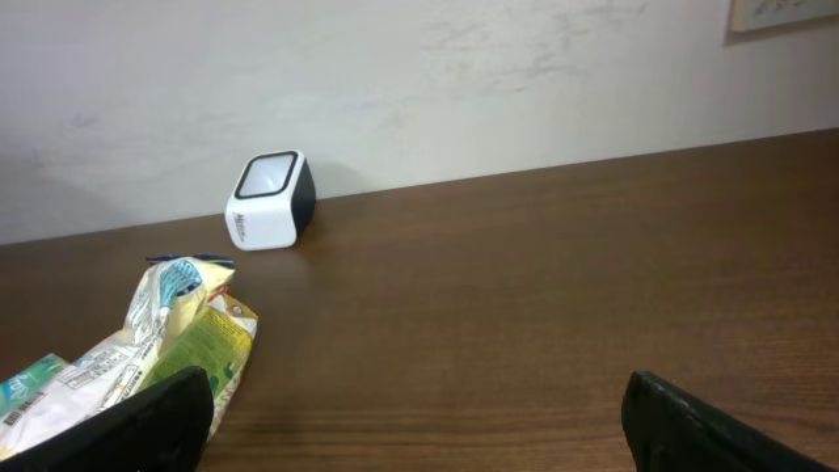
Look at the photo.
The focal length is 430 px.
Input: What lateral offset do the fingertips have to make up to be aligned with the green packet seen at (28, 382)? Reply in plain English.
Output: Something like 30.5 centimetres to the left.
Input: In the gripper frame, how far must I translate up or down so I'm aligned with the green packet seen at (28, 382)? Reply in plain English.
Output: You'd move 17.2 centimetres down.
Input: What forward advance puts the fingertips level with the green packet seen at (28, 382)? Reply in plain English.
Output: About 17.9 centimetres, forward only.
